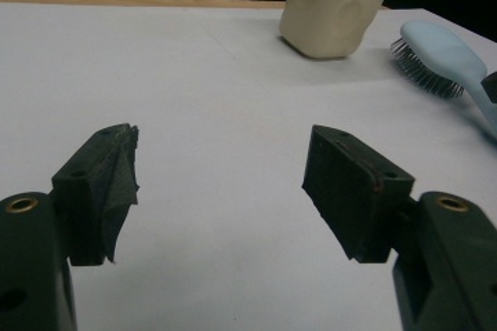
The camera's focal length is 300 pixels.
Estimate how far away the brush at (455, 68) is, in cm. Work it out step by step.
Physical size ~ 6.1 cm
Opposite edges: (440, 95), (468, 48)
Size in pixels = sqrt((468 - 440)**2 + (95 - 48)**2) = 55 px
Distance = focal length * physical size / size in pixels = 300 * 6.1 / 55 = 33.3 cm
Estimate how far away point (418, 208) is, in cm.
7.3
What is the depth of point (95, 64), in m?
0.268
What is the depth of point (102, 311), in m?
0.127
